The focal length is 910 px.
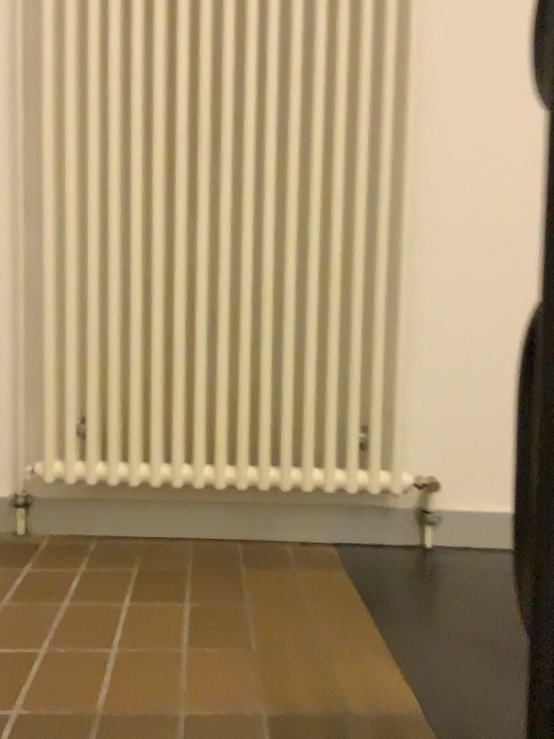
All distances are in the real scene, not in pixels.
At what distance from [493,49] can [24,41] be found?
3.20 ft

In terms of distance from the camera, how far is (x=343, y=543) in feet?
6.33

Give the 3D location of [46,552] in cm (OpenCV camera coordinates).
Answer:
(-47, 38, 186)

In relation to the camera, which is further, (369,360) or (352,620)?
(369,360)

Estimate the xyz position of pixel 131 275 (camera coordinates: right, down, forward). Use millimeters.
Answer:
(-305, -197, 1905)

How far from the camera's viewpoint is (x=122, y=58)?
1.89 meters

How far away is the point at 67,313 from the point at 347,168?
656 millimetres

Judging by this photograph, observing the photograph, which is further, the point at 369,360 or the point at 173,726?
the point at 369,360

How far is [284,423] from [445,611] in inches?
21.5

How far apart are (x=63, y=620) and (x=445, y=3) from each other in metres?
1.41

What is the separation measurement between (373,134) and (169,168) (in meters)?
0.42

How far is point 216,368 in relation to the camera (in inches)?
76.7

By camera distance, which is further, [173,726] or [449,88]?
[449,88]

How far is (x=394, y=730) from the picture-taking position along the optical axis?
1.10m

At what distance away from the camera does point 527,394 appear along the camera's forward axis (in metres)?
1.03

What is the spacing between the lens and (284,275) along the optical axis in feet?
6.25

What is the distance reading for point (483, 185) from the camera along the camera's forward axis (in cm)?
191

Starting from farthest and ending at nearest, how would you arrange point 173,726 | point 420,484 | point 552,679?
1. point 420,484
2. point 173,726
3. point 552,679

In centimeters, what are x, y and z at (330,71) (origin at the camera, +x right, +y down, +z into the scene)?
(11, -61, 187)

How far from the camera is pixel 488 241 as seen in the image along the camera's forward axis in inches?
76.0

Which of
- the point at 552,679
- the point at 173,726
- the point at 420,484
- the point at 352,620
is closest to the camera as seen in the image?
the point at 552,679

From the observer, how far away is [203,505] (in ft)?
6.58

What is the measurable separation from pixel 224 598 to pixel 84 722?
51 centimetres
